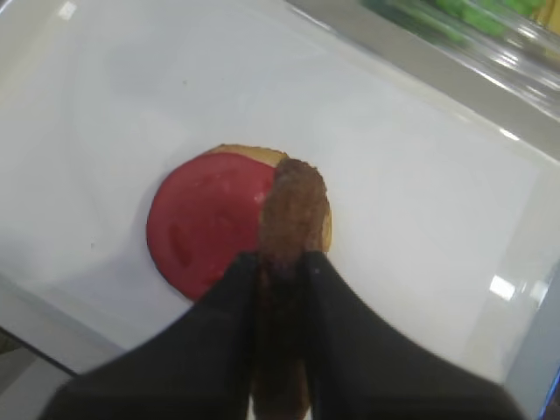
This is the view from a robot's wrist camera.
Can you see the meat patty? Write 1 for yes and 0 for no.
1
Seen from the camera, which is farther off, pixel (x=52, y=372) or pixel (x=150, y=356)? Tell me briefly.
Pixel (x=52, y=372) is farther.
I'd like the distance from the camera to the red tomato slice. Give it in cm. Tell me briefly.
Maybe 22.2cm.
